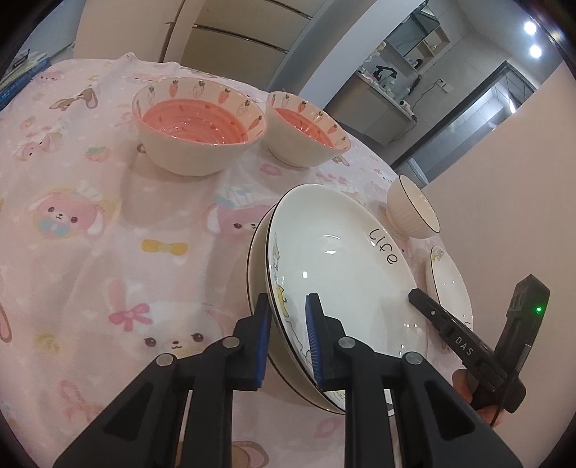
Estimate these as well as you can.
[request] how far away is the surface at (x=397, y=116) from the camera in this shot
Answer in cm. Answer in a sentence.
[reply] Looking through the camera, the surface at (x=397, y=116) is about 149.1 centimeters away.
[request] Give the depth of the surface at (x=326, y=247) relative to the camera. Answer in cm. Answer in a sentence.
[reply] The camera is separated from the surface at (x=326, y=247) by 18.9 centimeters.
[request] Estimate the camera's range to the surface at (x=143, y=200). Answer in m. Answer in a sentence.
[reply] Relative to the camera, the surface at (x=143, y=200) sits at a depth of 0.149 meters.
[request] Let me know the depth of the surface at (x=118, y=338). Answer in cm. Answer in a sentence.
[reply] The z-distance from the camera to the surface at (x=118, y=338) is 9.7 centimeters.
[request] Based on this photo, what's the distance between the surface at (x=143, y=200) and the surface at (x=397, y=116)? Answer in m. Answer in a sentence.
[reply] Measured point to point, the surface at (x=143, y=200) and the surface at (x=397, y=116) are 2.000 meters apart.
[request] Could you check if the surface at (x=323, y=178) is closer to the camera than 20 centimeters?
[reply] No.
